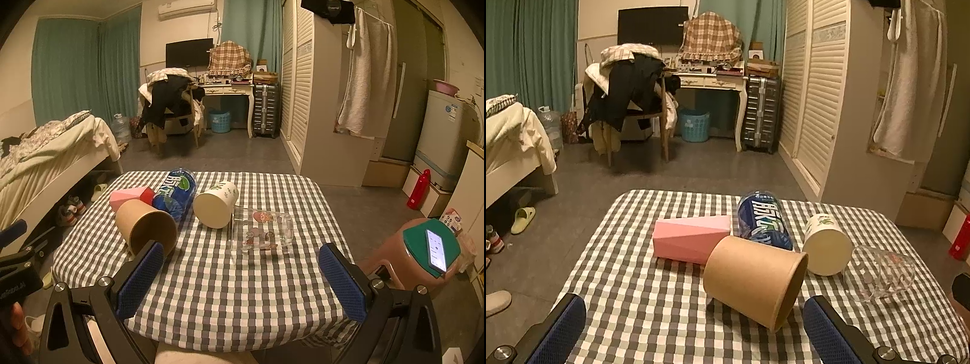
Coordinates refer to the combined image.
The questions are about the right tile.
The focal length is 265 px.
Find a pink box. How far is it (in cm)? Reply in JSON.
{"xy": [690, 239], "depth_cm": 32.1}
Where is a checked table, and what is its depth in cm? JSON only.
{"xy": [661, 356], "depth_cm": 22.9}
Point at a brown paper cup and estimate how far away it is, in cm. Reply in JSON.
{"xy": [753, 281], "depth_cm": 23.4}
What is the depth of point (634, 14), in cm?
205.2
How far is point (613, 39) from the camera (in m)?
2.25
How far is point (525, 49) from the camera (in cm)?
234.7
